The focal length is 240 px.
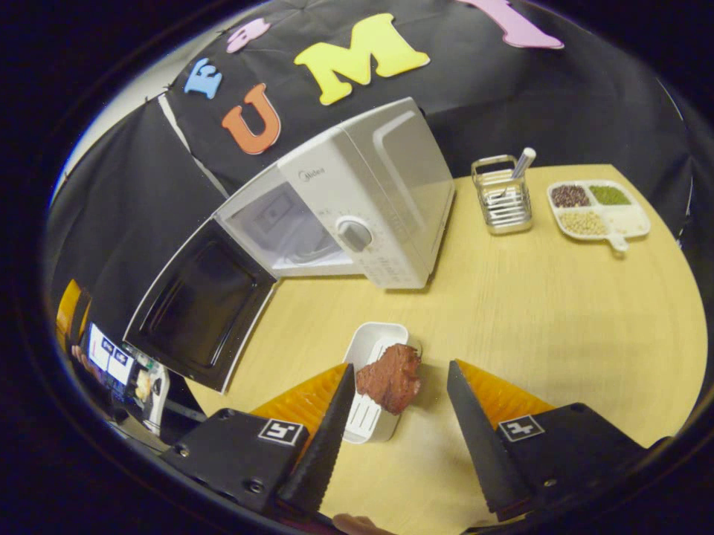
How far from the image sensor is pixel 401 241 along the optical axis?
26.4cm

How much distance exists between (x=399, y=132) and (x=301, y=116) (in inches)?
20.58

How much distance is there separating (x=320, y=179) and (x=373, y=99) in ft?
1.795

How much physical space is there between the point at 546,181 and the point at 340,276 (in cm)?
46.3

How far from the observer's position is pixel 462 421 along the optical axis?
0.091m

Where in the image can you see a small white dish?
(372,357)

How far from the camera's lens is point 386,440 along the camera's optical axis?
187mm

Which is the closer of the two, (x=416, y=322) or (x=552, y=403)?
(x=552, y=403)

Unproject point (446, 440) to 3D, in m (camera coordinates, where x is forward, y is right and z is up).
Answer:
(0.161, 0.079, -0.191)

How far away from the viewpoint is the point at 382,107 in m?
0.266

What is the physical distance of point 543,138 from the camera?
340 millimetres

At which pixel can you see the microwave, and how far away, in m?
[372,193], 0.227 m

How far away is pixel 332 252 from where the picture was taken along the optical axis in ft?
1.440

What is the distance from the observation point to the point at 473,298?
0.266m

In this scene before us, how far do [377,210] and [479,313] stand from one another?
0.176 meters

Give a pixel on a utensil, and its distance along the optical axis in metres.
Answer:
(503, 196), 0.325 metres

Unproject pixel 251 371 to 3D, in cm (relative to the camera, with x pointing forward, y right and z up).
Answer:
(40.8, -22.2, -23.4)

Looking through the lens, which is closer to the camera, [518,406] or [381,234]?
[518,406]

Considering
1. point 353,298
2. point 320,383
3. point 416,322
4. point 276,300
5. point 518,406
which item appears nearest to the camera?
point 518,406

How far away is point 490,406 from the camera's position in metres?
0.078
